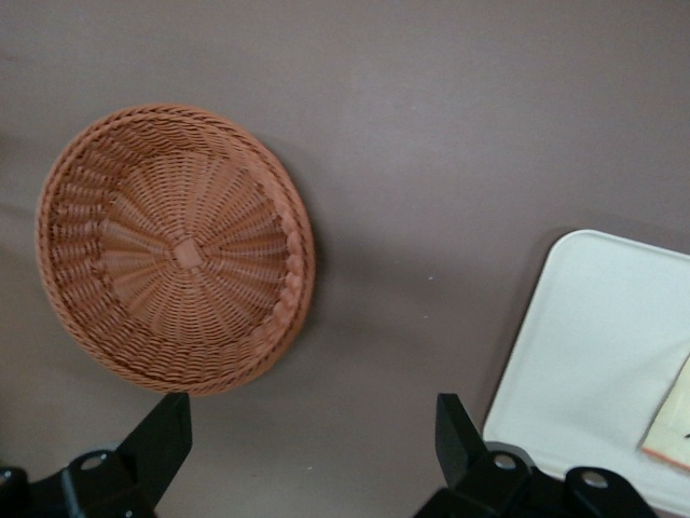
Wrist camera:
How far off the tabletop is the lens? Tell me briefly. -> The lens's height over the tabletop is 17.2 in.
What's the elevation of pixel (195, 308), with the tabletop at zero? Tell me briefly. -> Relative to the tabletop, the height of pixel (195, 308) is 0.7 in.
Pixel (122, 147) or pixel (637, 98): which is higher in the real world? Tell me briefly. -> The one that's higher is pixel (122, 147).
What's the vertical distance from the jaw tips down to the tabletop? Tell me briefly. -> The tool tip's height over the tabletop is 11.4 in.
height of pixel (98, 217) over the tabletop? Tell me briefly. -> Relative to the tabletop, the height of pixel (98, 217) is 0.6 in.
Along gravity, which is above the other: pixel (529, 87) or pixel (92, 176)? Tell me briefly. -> The one that's higher is pixel (92, 176).
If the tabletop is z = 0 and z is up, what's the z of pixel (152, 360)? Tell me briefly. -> Pixel (152, 360) is 1.4 in above the tabletop.
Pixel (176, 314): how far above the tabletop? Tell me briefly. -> Pixel (176, 314) is 0.7 in above the tabletop.
